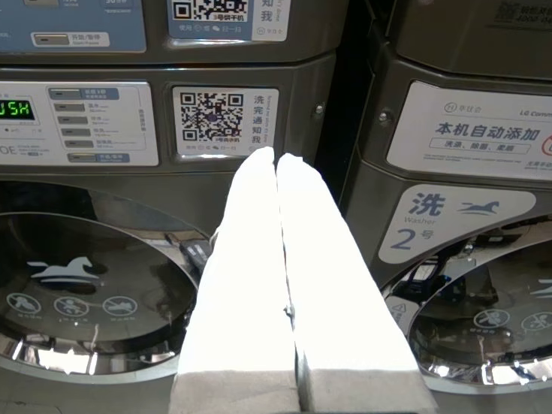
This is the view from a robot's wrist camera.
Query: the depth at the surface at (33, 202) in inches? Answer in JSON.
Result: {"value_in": 22.2}
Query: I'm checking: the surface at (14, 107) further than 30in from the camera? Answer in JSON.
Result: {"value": false}
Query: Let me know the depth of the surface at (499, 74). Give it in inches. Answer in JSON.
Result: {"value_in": 18.0}
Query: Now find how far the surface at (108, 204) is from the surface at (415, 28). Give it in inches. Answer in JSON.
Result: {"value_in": 14.9}
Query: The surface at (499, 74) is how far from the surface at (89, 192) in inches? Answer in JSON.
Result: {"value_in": 17.3}
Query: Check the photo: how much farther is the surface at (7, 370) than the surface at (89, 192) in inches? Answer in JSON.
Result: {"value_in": 13.1}
